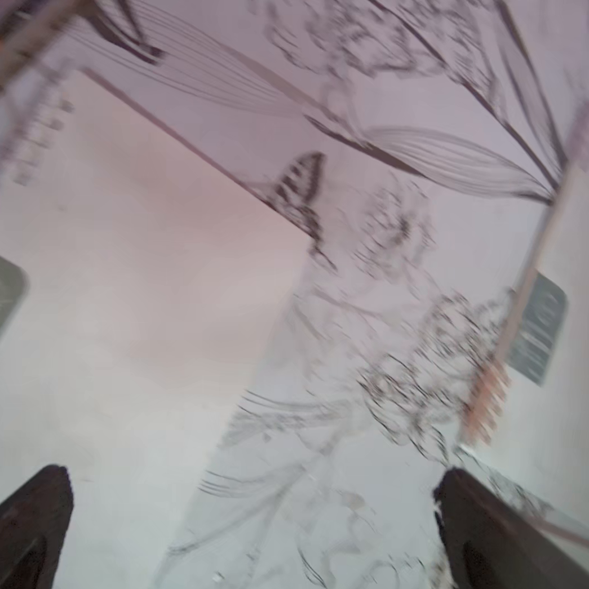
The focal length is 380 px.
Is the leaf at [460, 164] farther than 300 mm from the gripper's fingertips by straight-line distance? nope
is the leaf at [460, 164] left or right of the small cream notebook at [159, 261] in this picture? right
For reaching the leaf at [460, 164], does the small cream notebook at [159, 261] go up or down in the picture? up
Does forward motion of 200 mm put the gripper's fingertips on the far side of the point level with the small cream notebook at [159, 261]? yep
